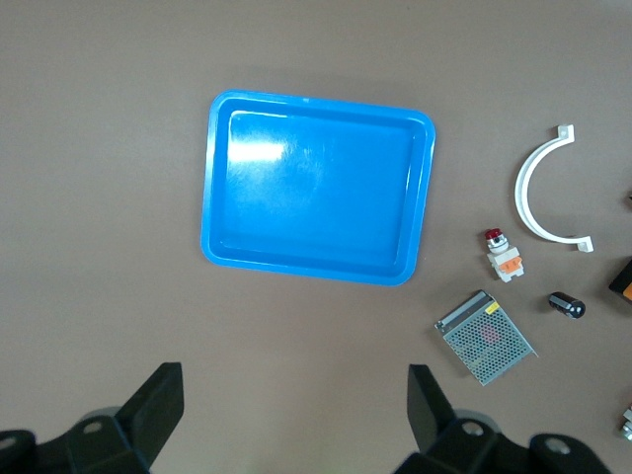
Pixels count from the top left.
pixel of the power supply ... [485, 338]
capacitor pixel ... [567, 305]
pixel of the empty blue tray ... [318, 187]
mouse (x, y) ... mouse not visible
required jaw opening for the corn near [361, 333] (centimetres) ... corn not visible
